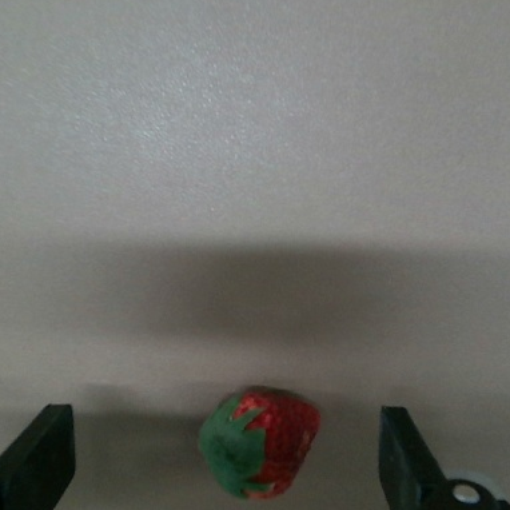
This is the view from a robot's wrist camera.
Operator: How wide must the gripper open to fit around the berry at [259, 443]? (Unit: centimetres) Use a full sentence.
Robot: In reality, the berry at [259, 443] is 3 centimetres wide.
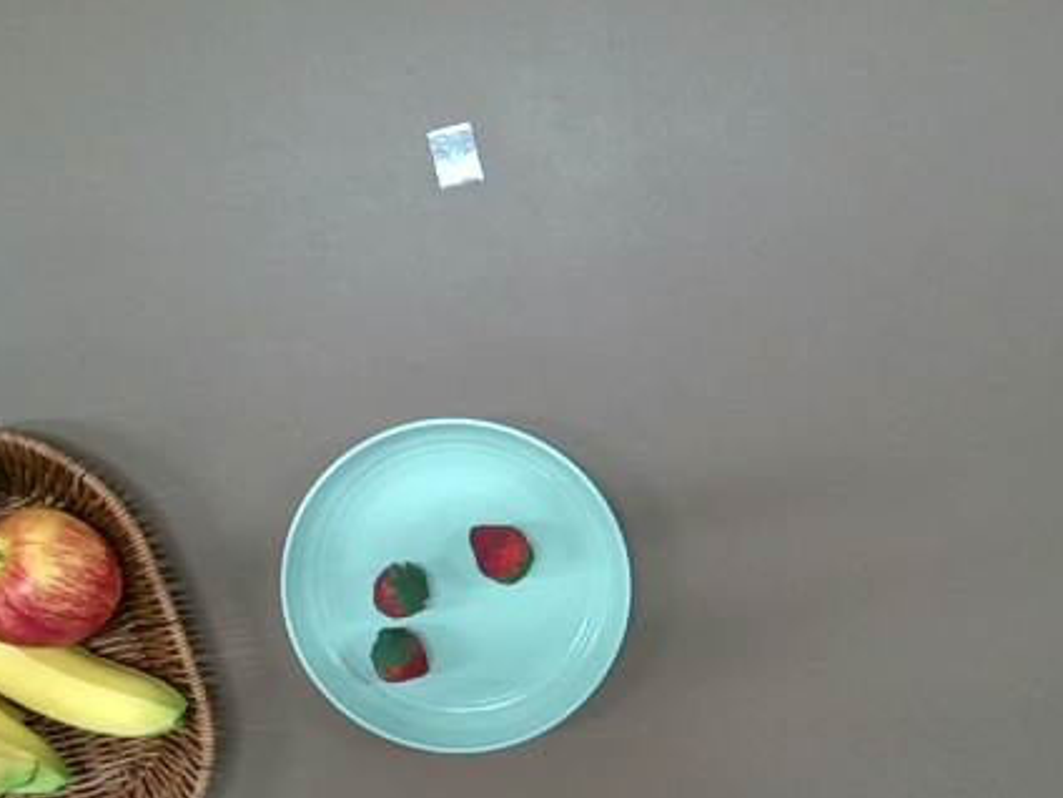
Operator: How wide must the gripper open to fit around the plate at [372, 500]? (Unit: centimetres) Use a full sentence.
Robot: In reality, the plate at [372, 500] is 20 centimetres wide.
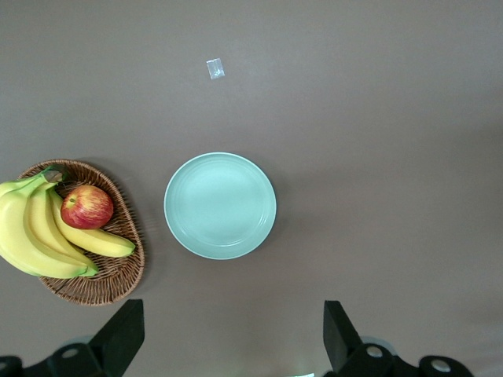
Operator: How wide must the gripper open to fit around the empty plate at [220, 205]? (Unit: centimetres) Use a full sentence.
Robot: In reality, the empty plate at [220, 205] is 20 centimetres wide.
